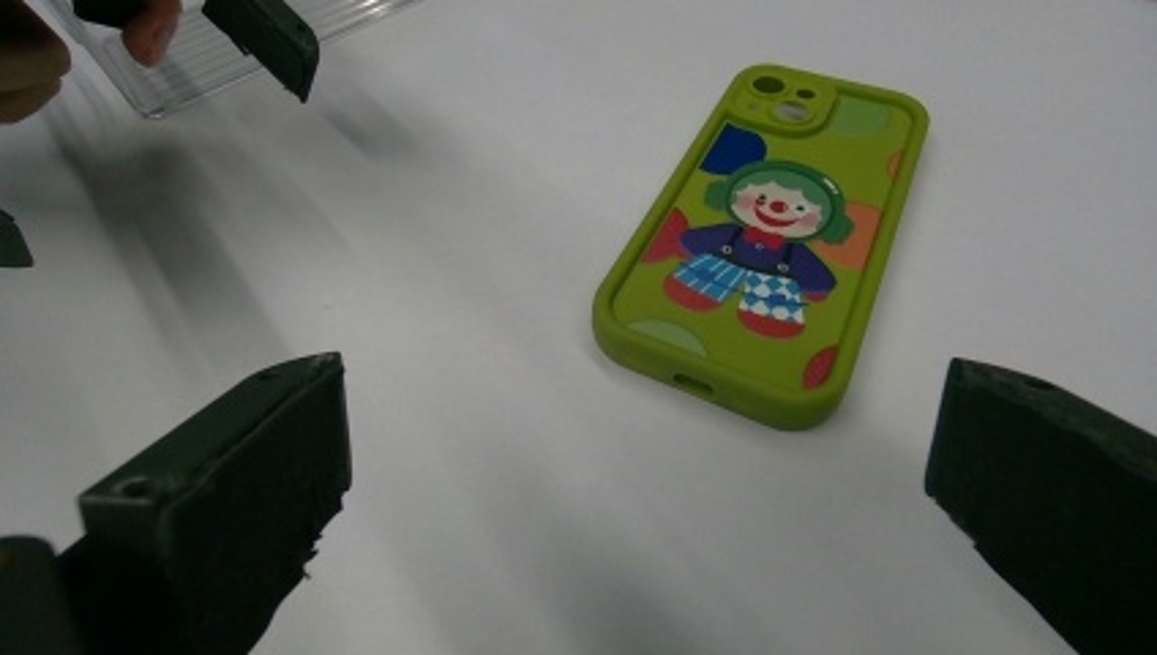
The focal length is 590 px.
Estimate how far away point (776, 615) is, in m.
0.137
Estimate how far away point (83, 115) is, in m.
0.289
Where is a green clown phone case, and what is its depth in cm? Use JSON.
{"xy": [738, 293], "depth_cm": 17.9}
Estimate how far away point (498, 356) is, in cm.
18.6
